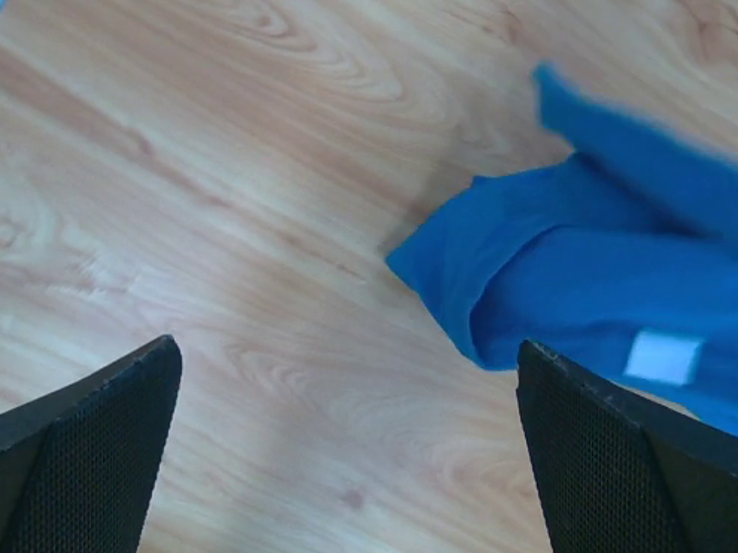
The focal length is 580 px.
**Question:** Where along the depth axis is pixel x=108, y=412, counting from the camera? A rough figure will do. Write numbers in words.
**Answer:** ten centimetres

**Question:** Report the depth value at pixel x=24, y=275. A rough figure will do. Write numbers in words.
**Answer:** thirty-five centimetres

**Question:** Along the viewing direction, how far away is pixel x=421, y=45? A rough figure will do. Write numbers in words.
**Answer:** forty centimetres

**Question:** Quick one: depth of pixel x=543, y=450? A rough figure will do. Write numbers in words.
**Answer:** thirteen centimetres

**Question:** How far apart, point to point, are pixel x=543, y=450 and pixel x=24, y=275? A rough figure will do. Write numbers in words.
**Answer:** thirty-four centimetres

**Question:** So how far is pixel x=267, y=245 from pixel x=710, y=12? A rough figure will do. Write numbers in words.
**Answer:** thirty-nine centimetres

